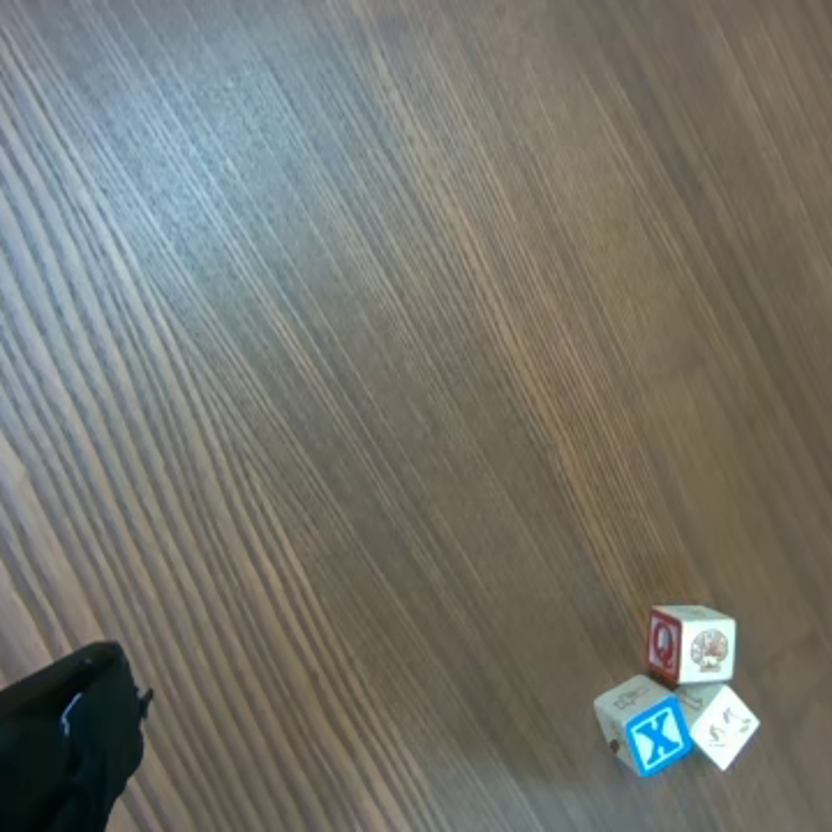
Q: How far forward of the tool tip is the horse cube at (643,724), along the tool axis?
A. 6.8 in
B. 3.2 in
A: A
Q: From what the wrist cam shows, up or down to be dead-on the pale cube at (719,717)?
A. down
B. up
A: A
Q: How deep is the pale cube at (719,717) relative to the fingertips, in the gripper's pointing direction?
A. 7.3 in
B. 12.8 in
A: A
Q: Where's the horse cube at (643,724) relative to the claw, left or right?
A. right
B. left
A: A
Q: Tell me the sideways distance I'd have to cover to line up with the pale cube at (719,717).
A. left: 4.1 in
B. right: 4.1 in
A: B
